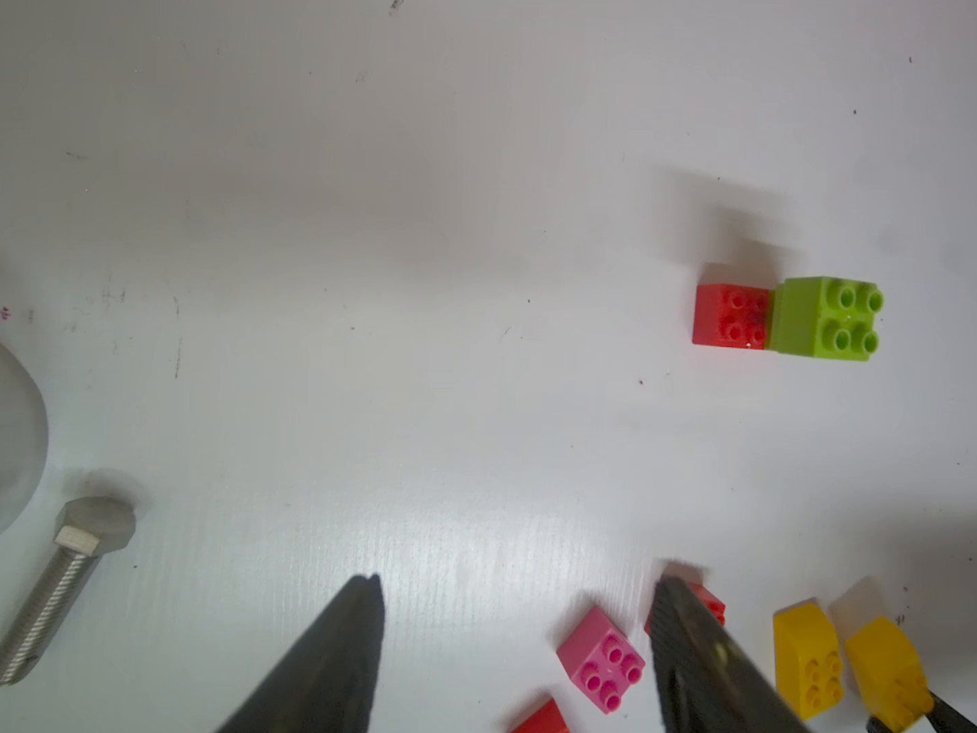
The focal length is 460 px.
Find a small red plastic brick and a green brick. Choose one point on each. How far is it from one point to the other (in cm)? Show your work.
Small red plastic brick: pixel (732, 308), depth ~ 24.4 cm
Green brick: pixel (823, 311), depth ~ 22.3 cm
Offset in the image plane ~ 3.5 cm
Depth offset = 24.4 - 22.3 = 2.1 cm
Straight-line distance = sqrt(offset in the image plane**2 + depth offset**2) = sqrt(3.5**2 + 2.1**2) = 4.1 cm
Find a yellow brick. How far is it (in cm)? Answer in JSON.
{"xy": [810, 665], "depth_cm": 27.5}
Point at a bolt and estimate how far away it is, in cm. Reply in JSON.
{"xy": [97, 522], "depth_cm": 17.0}
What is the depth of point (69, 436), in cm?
17.9
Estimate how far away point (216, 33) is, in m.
0.187
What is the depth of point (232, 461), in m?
0.196
